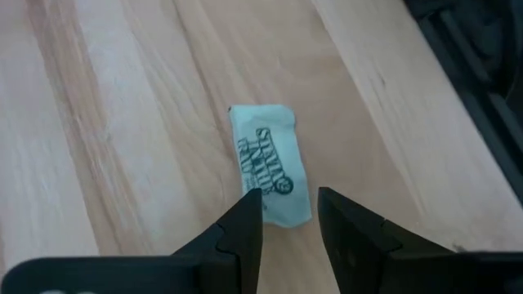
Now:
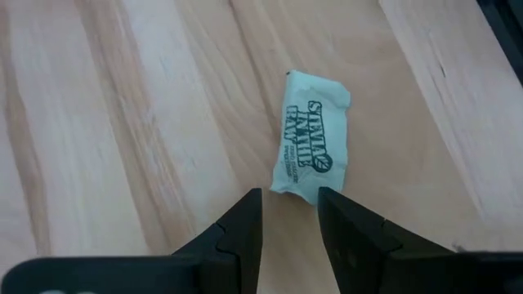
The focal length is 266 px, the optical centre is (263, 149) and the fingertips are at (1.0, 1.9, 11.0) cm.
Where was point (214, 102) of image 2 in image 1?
[167, 118]
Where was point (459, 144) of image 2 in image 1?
[400, 151]
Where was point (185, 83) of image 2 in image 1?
[140, 102]
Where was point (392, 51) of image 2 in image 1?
[335, 65]
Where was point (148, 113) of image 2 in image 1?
[103, 131]
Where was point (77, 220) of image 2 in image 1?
[32, 239]
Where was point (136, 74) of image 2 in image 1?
[91, 94]
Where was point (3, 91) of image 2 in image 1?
out of view
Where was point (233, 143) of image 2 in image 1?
[185, 157]
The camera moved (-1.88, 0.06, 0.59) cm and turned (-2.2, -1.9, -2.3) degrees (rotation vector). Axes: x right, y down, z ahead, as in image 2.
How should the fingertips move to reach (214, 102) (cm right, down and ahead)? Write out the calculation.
Same point in image 1: (167, 118)
Lens distortion: small
With the camera's turn undone = (167, 118) rotated by (2.2, 1.9, 2.3) degrees = (178, 104)
Disparity in x = 178 − 214 = -36 px
Pixels from centre = 178 − 263 = -85 px
Depth = (focal length × move right − pixels from centre × move ahead) / disparity = (266 × (-1.88) − (-85) × 0.59) / (-36) = (-500.08 − (-50.15)) / (-36) = -449.93 / (-36) = 12.5 cm
Right of the camera = (x − centre x) × depth / focal length = (214 − 263) × 12.5 / 266 = -2.3 cm
Down from the camera = (y − centre y) × depth / focal length = (102 − 149) × 12.5 / 266 = -2.2 cm
From the fingertips = (right, down, depth) − fingertips = (-2.3, -2.2, 12.5) − (1.0, 1.9, 11.0) = (-3.3, -4.1, 1.5) cm
Between the fingers? no
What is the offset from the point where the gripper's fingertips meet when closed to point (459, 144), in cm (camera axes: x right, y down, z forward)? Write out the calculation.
Same point in image 1: (400, 151)
Lens distortion: small
With the camera's turn undone = (400, 151) rotated by (2.2, 1.9, 2.3) degrees = (411, 147)
Disparity in x = 411 − 459 = -48 px
Pixels from centre = 411 − 263 = 148 px
Depth = (focal length × move right − pixels from centre × move ahead) / disparity = (266 × (-1.88) − 148 × 0.59) / (-48) = (-500.08 − 87.32) / (-48) = -587.4 / (-48) = 12.2 cm
Right of the camera = (x − centre x) × depth / focal length = (459 − 263) × 12.2 / 266 = 9.0 cm
Down from the camera = (y − centre y) × depth / focal length = (144 − 149) × 12.2 / 266 = -0.2 cm
From the fingertips = (right, down, depth) − fingertips = (9.0, -0.2, 12.2) − (1.0, 1.9, 11.0) = (8.0, -2.1, 1.2) cm
Between the fingers? no
